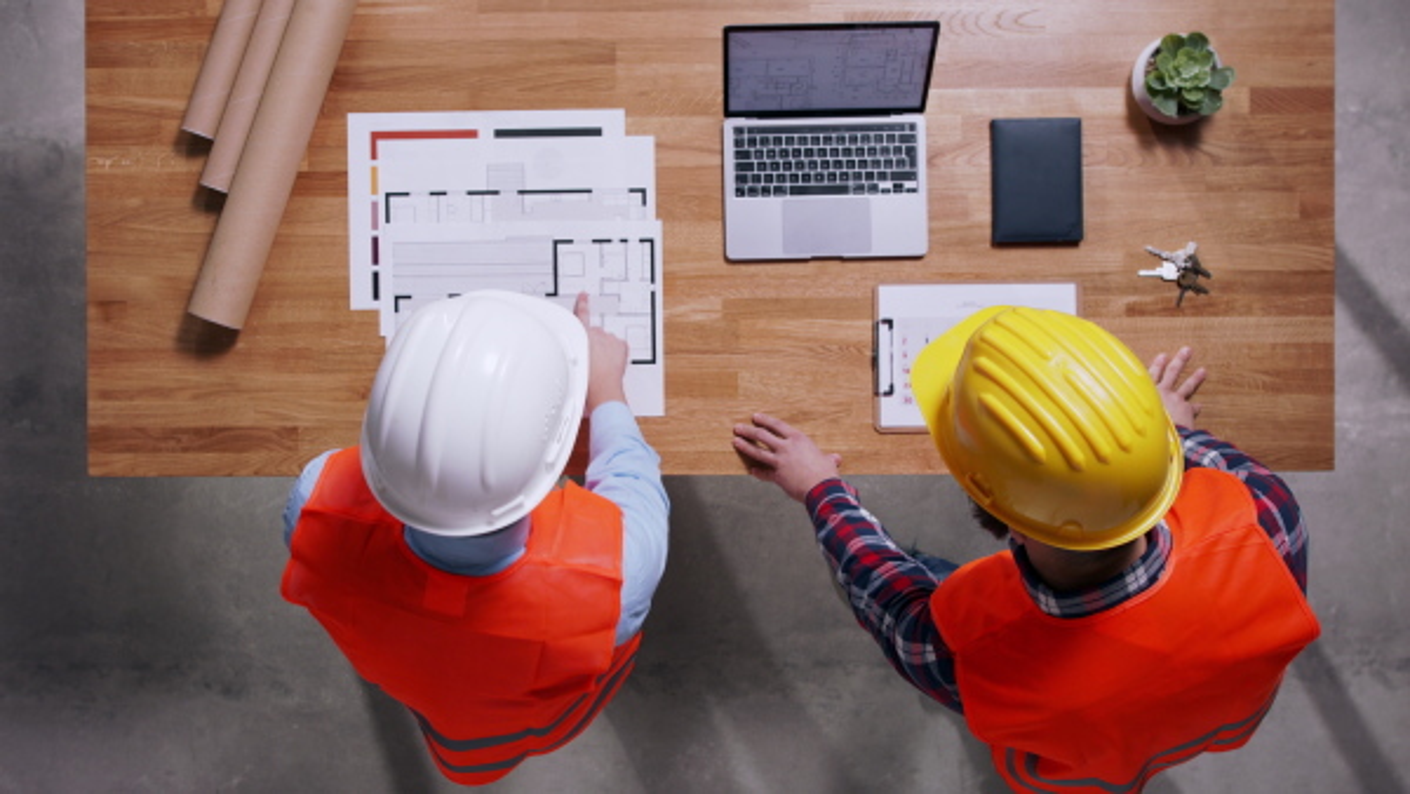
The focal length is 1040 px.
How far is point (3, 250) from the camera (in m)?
2.16
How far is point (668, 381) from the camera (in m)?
1.57
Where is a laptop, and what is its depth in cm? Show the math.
Pixel: (826, 139)
Endpoints: (807, 257), (844, 24)
Apparent size = √((844 - 807)² + (257 - 24)²) = 236 px
Real size ≈ 34.9 cm
Distance = focal length × real size / apparent size = 1040 × 34.9 / 236 = 153.8 cm
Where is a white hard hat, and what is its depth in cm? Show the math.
Pixel: (475, 412)
Endpoints: (405, 522), (546, 301)
Apparent size = √((546 - 405)² + (522 - 301)²) = 262 px
Real size ≈ 27.6 cm
Distance = focal length × real size / apparent size = 1040 × 27.6 / 262 = 109.6 cm
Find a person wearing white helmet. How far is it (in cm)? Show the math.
Pixel: (485, 532)
Endpoints: (471, 781), (499, 292)
Apparent size = √((499 - 471)² + (781 - 292)²) = 490 px
Real size ≈ 54.9 cm
Distance = focal length × real size / apparent size = 1040 × 54.9 / 490 = 116.5 cm
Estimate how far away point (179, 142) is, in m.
1.58
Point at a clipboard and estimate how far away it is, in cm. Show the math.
Pixel: (931, 323)
Endpoints: (873, 381), (1075, 285)
Apparent size = √((1075 - 873)² + (381 - 285)²) = 224 px
Real size ≈ 33.3 cm
Distance = focal length × real size / apparent size = 1040 × 33.3 / 224 = 154.6 cm
